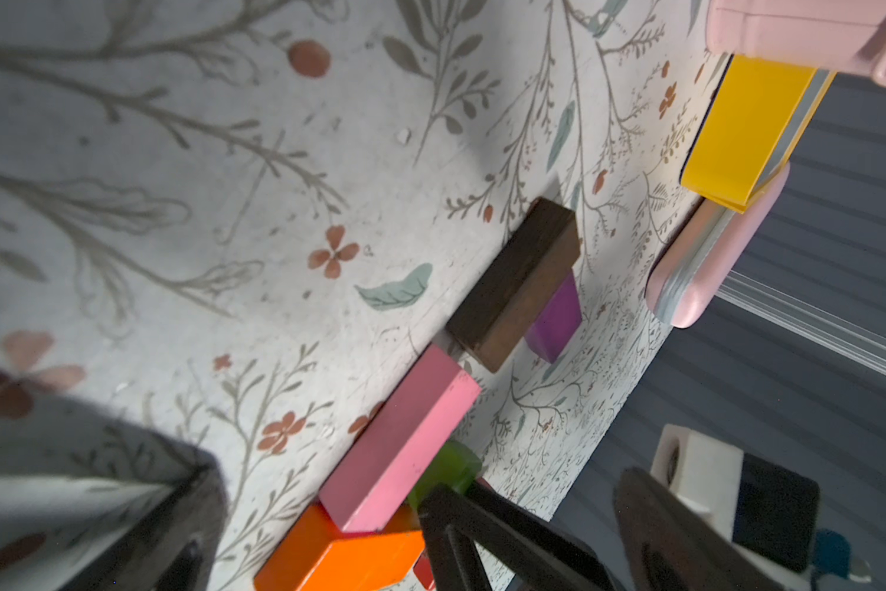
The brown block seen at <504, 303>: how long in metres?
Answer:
0.060
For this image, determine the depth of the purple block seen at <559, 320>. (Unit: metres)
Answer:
0.184
